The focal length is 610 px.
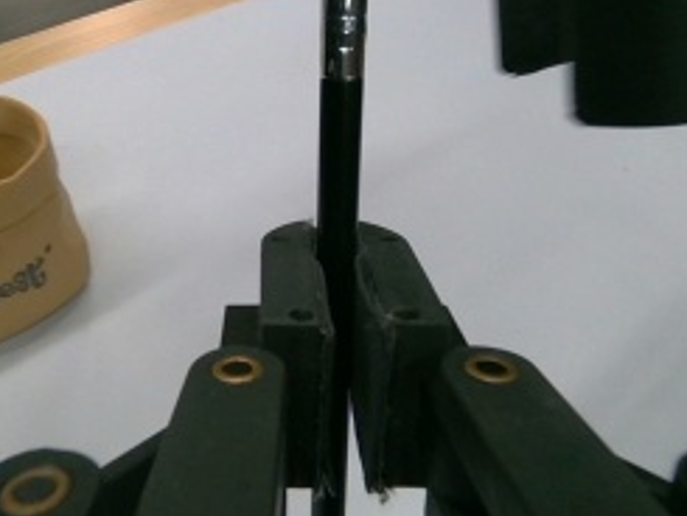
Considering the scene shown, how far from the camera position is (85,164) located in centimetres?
32.4

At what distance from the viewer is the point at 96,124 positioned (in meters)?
0.350

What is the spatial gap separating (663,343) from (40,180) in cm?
25.8

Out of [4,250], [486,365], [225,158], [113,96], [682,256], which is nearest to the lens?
[486,365]

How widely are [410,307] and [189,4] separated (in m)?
0.496

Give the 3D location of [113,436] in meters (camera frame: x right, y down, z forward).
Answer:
(-0.086, 0.067, 0.221)

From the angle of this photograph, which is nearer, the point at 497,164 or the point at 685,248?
the point at 685,248

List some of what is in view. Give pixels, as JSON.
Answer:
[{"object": "thin black brush", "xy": [340, 113]}]

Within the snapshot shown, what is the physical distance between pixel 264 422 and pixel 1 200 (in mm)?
185

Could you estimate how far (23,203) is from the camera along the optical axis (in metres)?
0.211

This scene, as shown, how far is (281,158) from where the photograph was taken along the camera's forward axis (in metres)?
0.338

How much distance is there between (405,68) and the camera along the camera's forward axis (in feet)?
1.338

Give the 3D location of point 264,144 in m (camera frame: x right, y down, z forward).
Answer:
(-0.046, -0.065, 0.345)

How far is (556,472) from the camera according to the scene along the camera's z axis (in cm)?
5.6

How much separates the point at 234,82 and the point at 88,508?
365 millimetres

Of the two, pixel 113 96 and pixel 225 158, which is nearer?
pixel 225 158

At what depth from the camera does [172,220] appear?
300 millimetres

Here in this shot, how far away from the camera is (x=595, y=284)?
290mm
